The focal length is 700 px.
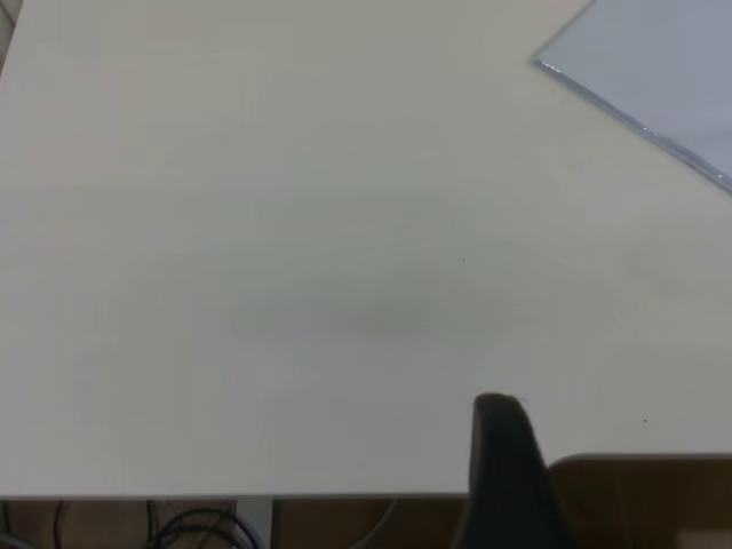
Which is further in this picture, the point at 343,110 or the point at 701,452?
the point at 343,110

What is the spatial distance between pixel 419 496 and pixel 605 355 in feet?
0.532

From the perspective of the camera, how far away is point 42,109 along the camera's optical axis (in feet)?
1.888

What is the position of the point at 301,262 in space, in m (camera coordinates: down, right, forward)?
(-0.015, -0.054, 0.518)

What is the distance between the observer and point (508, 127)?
567 mm

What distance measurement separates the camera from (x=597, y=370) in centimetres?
48.4

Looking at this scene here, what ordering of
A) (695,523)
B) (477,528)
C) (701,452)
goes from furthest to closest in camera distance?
(695,523), (701,452), (477,528)

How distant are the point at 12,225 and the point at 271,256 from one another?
0.197 meters

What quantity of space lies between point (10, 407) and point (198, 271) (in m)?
0.152

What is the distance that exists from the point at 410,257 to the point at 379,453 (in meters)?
0.145

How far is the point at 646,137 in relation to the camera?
560 millimetres

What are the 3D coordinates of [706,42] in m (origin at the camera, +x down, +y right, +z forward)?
(-0.204, 0.282, 0.599)

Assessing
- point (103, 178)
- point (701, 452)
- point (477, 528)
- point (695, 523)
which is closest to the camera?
point (477, 528)

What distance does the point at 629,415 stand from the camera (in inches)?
18.55

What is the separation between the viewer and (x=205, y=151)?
55.9 cm

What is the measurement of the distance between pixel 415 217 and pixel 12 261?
0.299m

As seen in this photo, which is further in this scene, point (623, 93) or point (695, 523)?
point (695, 523)

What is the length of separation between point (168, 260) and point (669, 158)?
0.393 m

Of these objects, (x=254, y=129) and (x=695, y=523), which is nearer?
(x=254, y=129)

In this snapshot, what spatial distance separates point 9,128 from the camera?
568 millimetres

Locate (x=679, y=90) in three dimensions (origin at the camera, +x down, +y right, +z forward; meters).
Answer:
(-0.157, 0.250, 0.578)

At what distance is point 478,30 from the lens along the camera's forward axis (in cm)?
60.8

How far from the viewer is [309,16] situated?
24.25 inches
